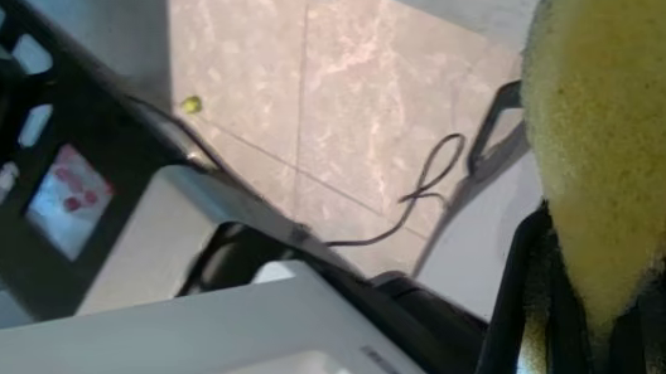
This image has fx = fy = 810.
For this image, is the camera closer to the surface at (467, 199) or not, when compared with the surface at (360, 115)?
yes
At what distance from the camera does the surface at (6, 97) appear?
0.56 m
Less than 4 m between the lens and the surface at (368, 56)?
yes
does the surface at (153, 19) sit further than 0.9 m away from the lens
yes
